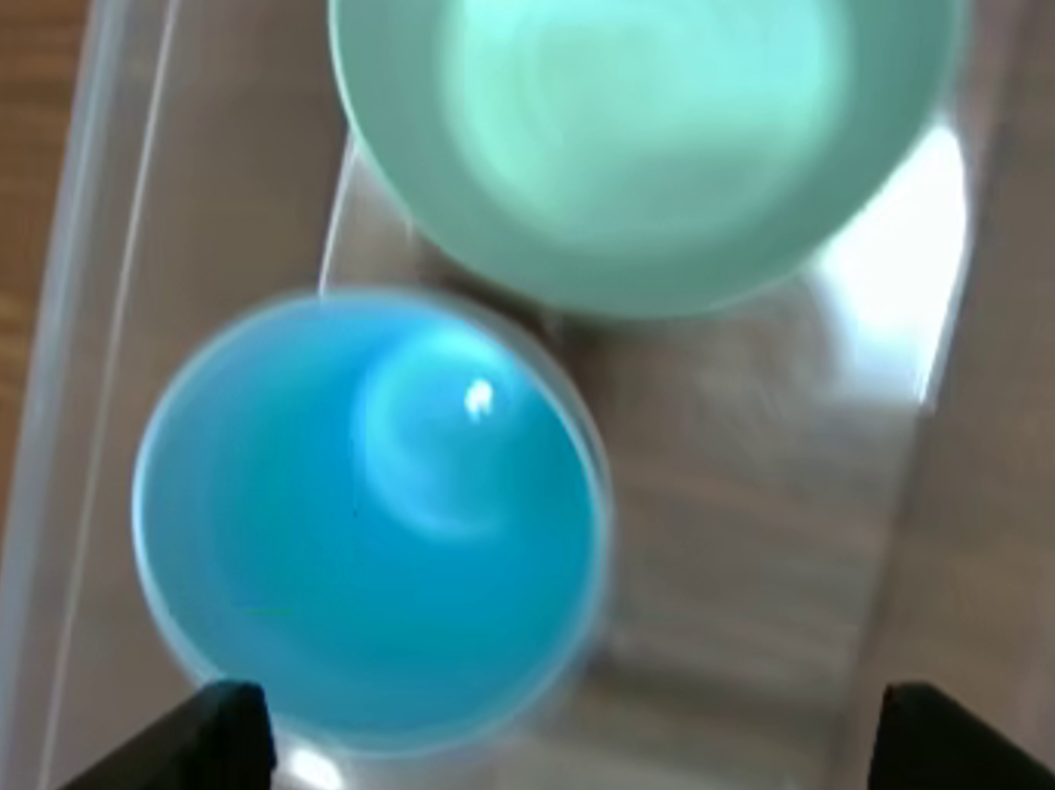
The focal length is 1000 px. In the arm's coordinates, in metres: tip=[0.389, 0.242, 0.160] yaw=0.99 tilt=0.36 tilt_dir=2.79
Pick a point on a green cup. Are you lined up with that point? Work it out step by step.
Green cup: at (647, 7)
Where the gripper would land: (592, 552)
Gap right in the picture ~ 0.008 m
Gap up in the picture ~ 0.112 m
Picture right, in the arm's axes = (cos(yaw), sin(yaw)) = (cos(0.99), sin(0.99)) = (0.549, 0.836)
Picture up, in the arm's axes = (-sin(yaw), cos(yaw)) = (-0.836, 0.549)
Move = gap right * picture right + gap up * picture up = 0.008 * (0.549, 0.836) + 0.112 * (-0.836, 0.549) = (-0.089, 0.068) m
Goal = tip + move = (0.389, 0.242) + (-0.089, 0.068) = (0.300, 0.310) m
Distance to move = sqrt((-0.089)**2 + 0.068**2) = 0.112 m
Lined up (within 0.02 m)? 0.112 >= 0.02, so no
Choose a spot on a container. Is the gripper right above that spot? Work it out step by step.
Container: at (902, 441)
Where the gripper would land: (592, 552)
Gap right in the picture ~ 0.074 m
Gap up in the picture ~ 0.008 m
Picture right, in the arm's axes = (cos(yaw), sin(yaw)) = (cos(0.99), sin(0.99)) = (0.549, 0.836)
Picture up, in the arm's axes = (-sin(yaw), cos(yaw)) = (-0.836, 0.549)
Move = gap right * picture right + gap up * picture up = 0.074 * (0.549, 0.836) + 0.008 * (-0.836, 0.549) = (0.034, 0.066) m
Goal = tip + move = (0.389, 0.242) + (0.034, 0.066) = (0.423, 0.308) m
Distance to move = sqrt(0.034**2 + 0.066**2) = 0.074 m
Lined up (within 0.02 m)? 0.074 >= 0.02, so no
